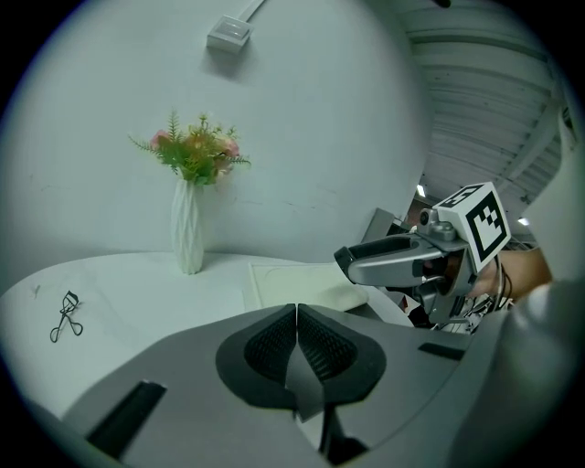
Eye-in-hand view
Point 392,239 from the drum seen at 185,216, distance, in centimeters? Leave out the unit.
Not in this picture.
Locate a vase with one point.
189,229
